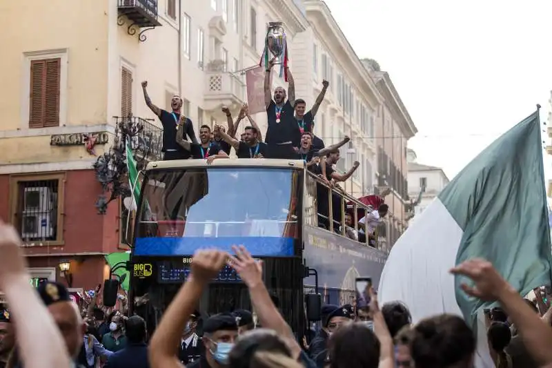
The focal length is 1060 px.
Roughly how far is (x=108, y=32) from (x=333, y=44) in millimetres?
26472

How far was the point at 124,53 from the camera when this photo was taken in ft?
94.1

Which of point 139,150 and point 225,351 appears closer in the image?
point 225,351

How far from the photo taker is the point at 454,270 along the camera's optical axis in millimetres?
3896

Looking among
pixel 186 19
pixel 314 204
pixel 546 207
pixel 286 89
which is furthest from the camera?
pixel 286 89

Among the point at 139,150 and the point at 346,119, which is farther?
the point at 346,119

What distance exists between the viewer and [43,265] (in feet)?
89.7

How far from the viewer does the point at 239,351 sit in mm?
3729

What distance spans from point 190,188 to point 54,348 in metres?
11.4

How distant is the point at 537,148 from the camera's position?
9.62 meters

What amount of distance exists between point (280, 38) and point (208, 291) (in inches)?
351

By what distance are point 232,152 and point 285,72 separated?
538 inches

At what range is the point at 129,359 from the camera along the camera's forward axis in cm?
754

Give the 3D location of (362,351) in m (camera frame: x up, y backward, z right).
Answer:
(-0.69, -4.39, 0.36)

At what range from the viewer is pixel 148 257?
13859 mm

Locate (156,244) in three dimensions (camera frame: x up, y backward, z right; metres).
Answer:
(-0.79, -13.94, -1.57)

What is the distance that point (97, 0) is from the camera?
27.9 metres

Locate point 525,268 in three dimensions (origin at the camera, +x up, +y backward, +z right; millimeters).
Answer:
(-670, -8438, 1984)

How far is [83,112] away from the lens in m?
27.8

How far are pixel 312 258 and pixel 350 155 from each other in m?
38.3

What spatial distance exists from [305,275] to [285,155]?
3158 mm

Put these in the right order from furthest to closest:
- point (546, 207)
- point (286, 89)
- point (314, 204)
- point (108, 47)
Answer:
point (286, 89) → point (108, 47) → point (314, 204) → point (546, 207)

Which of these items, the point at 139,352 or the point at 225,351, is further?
the point at 139,352
